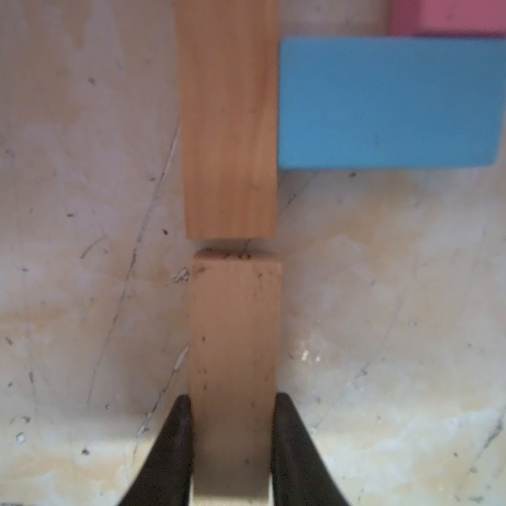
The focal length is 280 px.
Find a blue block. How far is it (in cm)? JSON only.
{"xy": [384, 102], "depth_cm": 7.0}
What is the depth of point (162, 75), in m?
0.080
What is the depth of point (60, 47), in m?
0.077
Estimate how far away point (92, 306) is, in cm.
9.1
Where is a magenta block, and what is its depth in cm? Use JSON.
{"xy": [434, 18], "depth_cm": 6.6}
